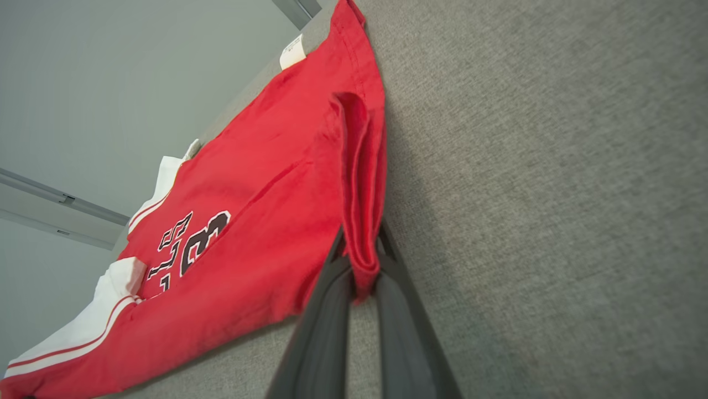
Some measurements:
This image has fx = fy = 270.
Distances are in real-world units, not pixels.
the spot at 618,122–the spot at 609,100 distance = 1 centimetre
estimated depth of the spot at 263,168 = 19 centimetres
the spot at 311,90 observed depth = 20 centimetres
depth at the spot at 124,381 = 20 centimetres
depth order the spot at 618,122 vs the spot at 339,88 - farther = the spot at 339,88
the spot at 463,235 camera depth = 10 centimetres
